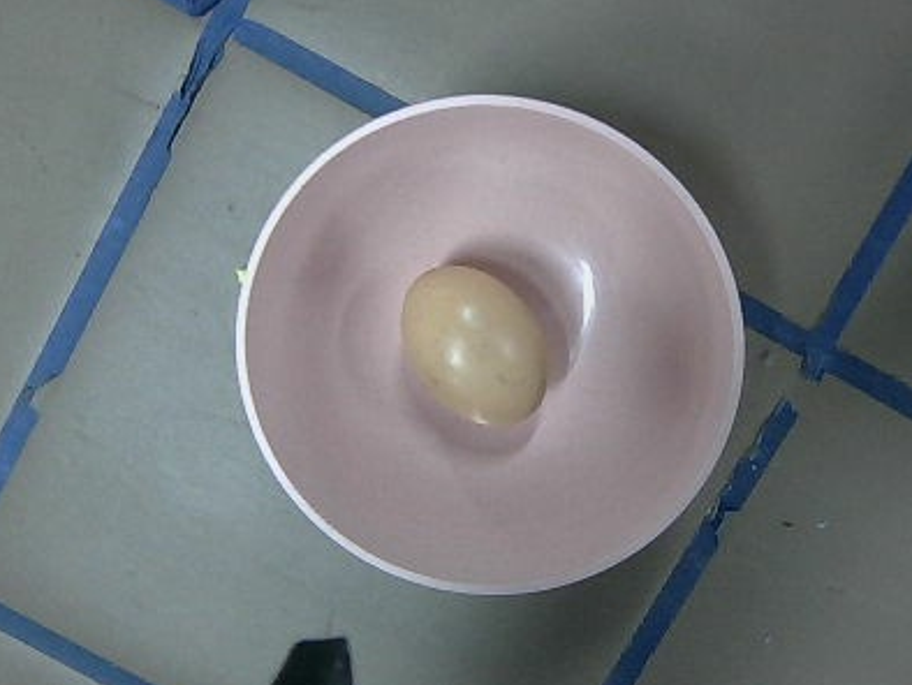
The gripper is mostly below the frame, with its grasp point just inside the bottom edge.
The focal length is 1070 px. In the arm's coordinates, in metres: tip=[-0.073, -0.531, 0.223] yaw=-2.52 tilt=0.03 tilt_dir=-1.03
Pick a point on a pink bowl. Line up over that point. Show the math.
Pink bowl: pixel (519, 188)
Going straight down, the gripper lands at: (630, 399)
Gap right in the picture ~ -0.035 m
Gap up in the picture ~ 0.071 m
Picture right, in the arm's axes = (cos(yaw), sin(yaw)) = (cos(-2.52), sin(-2.52)) = (-0.813, -0.582)
Picture up, in the arm's axes = (-sin(yaw), cos(yaw)) = (0.582, -0.813)
Move = gap right * picture right + gap up * picture up = -0.035 * (-0.813, -0.582) + 0.071 * (0.582, -0.813) = (0.070, -0.037) m
Target = tip + move = (-0.073, -0.531) + (0.070, -0.037) = (-0.003, -0.568) m
Distance to move = sqrt(0.070**2 + (-0.037)**2) = 0.079 m
Lined up before moving (within 0.02 m)? 0.079 >= 0.02, so no
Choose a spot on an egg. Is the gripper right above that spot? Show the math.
Egg: pixel (473, 339)
Going straight down, the gripper lands at: (630, 399)
Gap right in the picture ~ -0.050 m
Gap up in the picture ~ 0.023 m
Picture right, in the arm's axes = (cos(yaw), sin(yaw)) = (cos(-2.52), sin(-2.52)) = (-0.813, -0.582)
Picture up, in the arm's axes = (-sin(yaw), cos(yaw)) = (0.582, -0.813)
Move = gap right * picture right + gap up * picture up = -0.050 * (-0.813, -0.582) + 0.023 * (0.582, -0.813) = (0.054, 0.010) m
Target = tip + move = (-0.073, -0.531) + (0.054, 0.010) = (-0.019, -0.521) m
Distance to move = sqrt(0.054**2 + 0.010**2) = 0.055 m
Lined up (within 0.02 m)? 0.055 >= 0.02, so no
